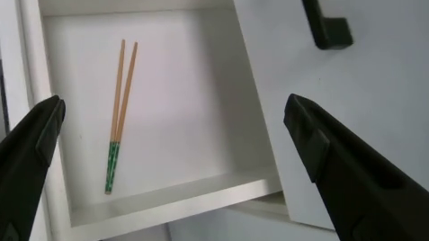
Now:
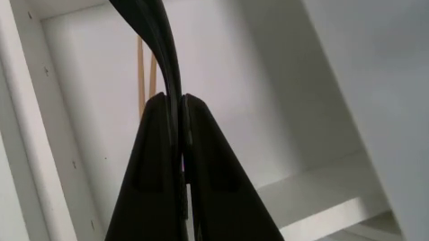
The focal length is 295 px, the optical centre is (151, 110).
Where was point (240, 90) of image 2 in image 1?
[196, 101]
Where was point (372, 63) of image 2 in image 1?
[276, 84]
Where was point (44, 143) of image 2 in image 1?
hidden
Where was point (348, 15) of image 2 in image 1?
[267, 53]
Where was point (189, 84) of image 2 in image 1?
[157, 90]
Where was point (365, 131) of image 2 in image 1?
[270, 129]
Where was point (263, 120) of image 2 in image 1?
[210, 127]
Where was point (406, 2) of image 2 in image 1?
[293, 50]
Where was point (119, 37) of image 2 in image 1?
[106, 43]
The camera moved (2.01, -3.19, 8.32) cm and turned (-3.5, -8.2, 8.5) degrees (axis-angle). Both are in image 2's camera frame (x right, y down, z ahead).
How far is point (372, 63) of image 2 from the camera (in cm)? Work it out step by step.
Match in image 1: (276, 84)
Lens distortion: too large to triangulate
Estimated depth ≈ 16.8 cm
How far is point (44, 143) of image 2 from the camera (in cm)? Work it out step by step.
Match in image 1: hidden, so can't triangulate
Estimated depth ≈ 22.0 cm
